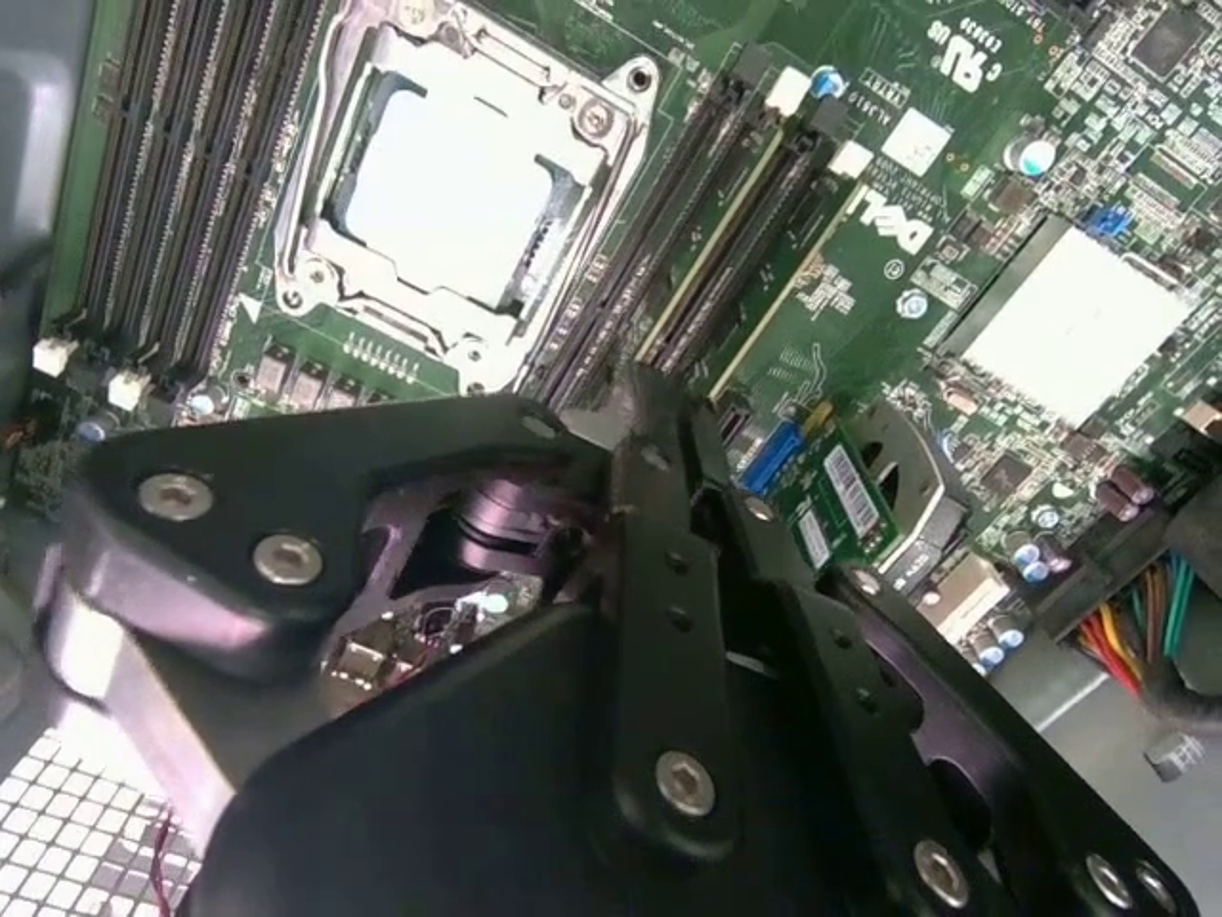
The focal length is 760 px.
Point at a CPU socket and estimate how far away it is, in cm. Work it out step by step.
Location: (464, 170)
Edge pixels: (304, 150), (601, 238)
Apparent size = √((601 − 304)² + (238 − 150)²) = 310 px
Real size ≈ 7.7 cm
Distance = focal length × real size ÷ apparent size = 760 × 7.7 ÷ 310 = 18.9 cm
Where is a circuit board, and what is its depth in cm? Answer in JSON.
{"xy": [799, 249], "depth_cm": 17.4}
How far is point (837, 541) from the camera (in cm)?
17.6
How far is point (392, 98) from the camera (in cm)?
17.7
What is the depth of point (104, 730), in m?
0.08
